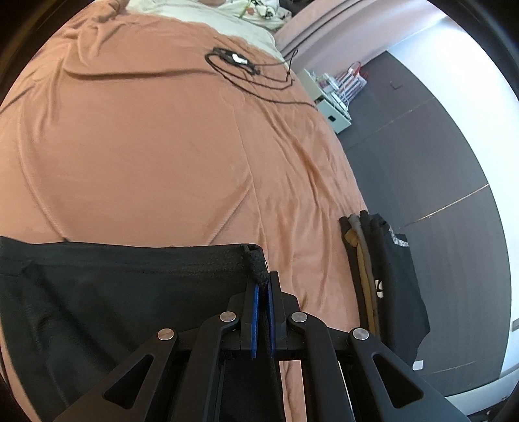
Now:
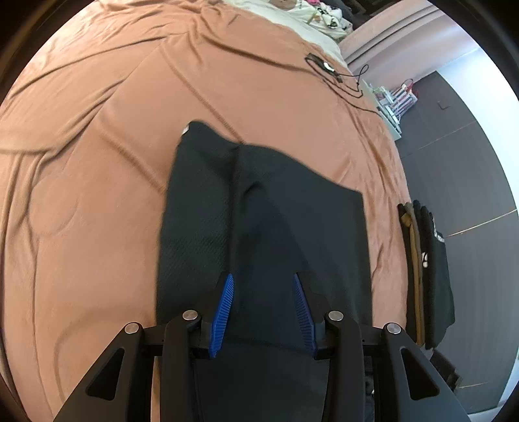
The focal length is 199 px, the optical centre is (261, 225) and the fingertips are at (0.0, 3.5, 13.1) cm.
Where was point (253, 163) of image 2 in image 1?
[46, 276]
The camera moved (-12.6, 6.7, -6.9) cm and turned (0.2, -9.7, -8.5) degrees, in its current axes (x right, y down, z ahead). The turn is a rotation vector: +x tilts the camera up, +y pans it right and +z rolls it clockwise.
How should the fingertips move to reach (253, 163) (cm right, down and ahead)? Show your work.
Match in image 1: (46, 276)
Lens distortion: too large to triangulate
Estimated depth: about 16.2 cm
Right of the camera: about -0.6 cm
Down from the camera: about -5.2 cm
Offset = (right, down, depth) - fingertips = (-0.6, -5.2, 16.2) - (0.0, 3.5, 13.1) = (-0.6, -8.7, 3.1) cm
Between the fingers? no
